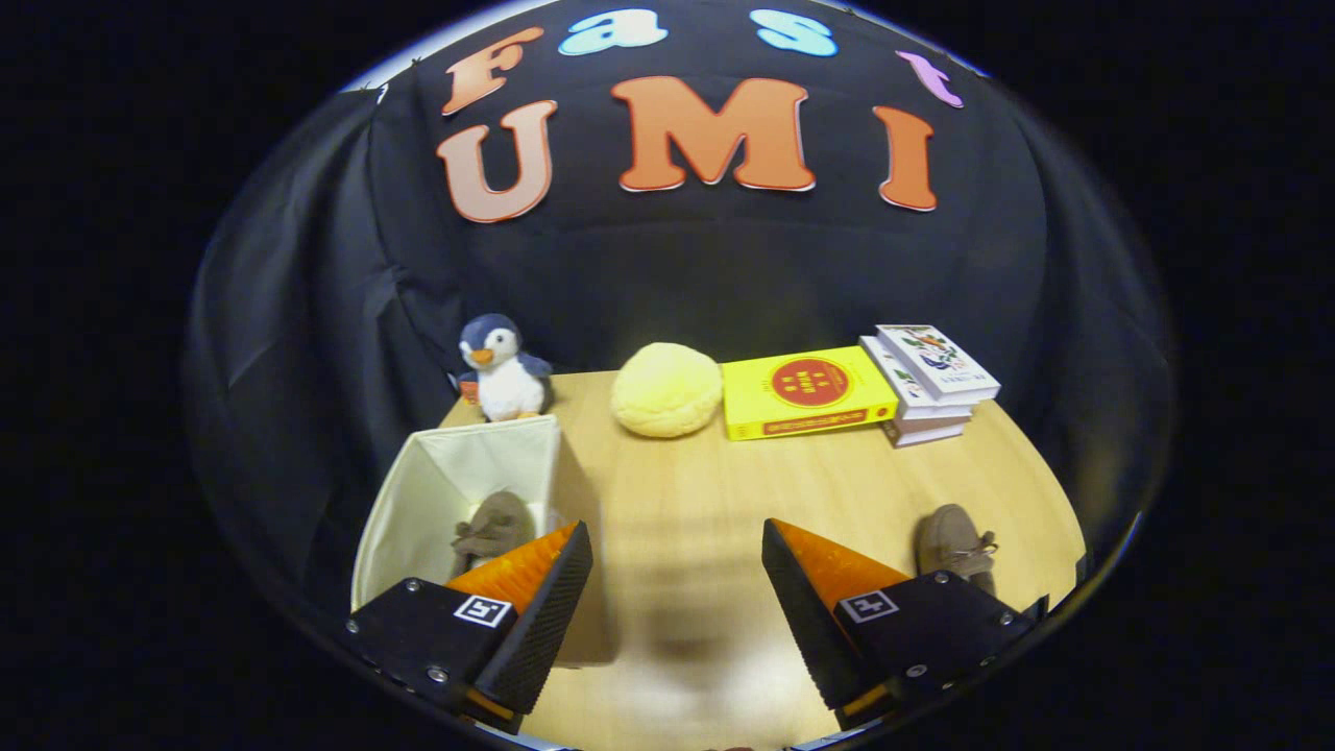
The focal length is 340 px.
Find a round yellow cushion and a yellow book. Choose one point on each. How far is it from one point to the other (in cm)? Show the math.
Round yellow cushion: at (665, 389), depth ~ 46.0 cm
Yellow book: at (808, 392), depth ~ 50.0 cm
Gap across the image ~ 21.7 cm
Depth gap = 50.0 - 46.0 = 4.0 cm
Distance = sqrt(gap across the image**2 + depth gap**2) = sqrt(21.7**2 + 4.0**2) = 22.1 cm
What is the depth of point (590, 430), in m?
0.542
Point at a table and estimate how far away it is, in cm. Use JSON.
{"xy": [678, 501], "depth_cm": 40.9}
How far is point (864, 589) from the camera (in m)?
0.075
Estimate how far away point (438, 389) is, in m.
0.855
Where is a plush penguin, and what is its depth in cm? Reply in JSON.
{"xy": [501, 370], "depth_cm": 50.6}
